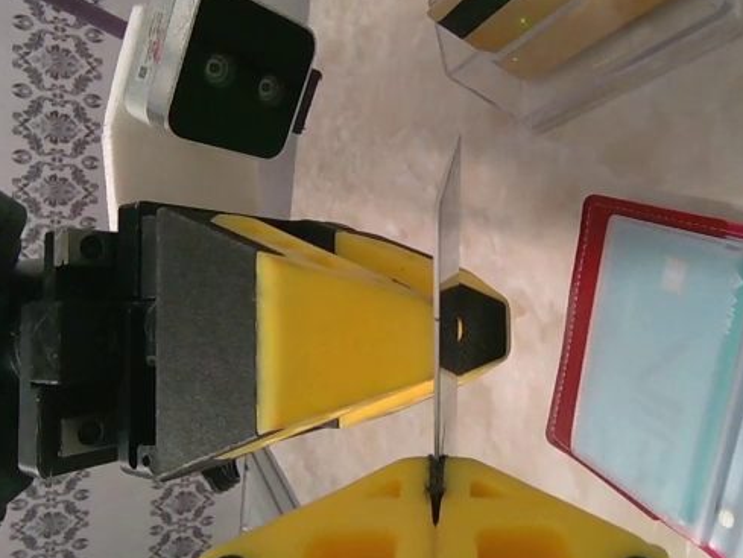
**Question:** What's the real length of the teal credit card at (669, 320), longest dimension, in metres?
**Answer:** Probably 0.094m.

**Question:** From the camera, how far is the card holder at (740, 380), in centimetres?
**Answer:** That's 17.4cm.

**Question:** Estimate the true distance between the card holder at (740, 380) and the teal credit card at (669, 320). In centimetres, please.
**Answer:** About 3.0cm, straight-line.

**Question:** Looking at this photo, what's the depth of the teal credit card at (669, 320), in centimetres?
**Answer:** 19.6cm.

